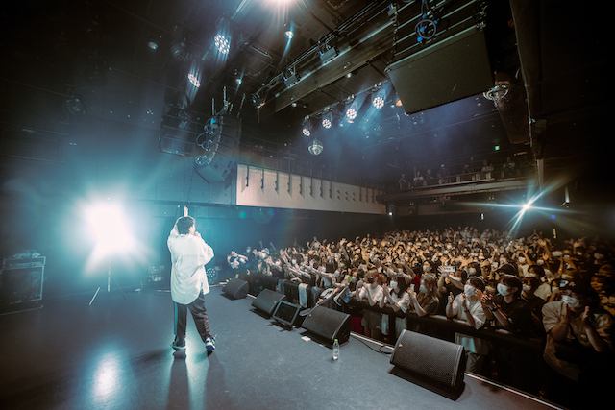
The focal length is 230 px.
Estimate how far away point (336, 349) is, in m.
2.680
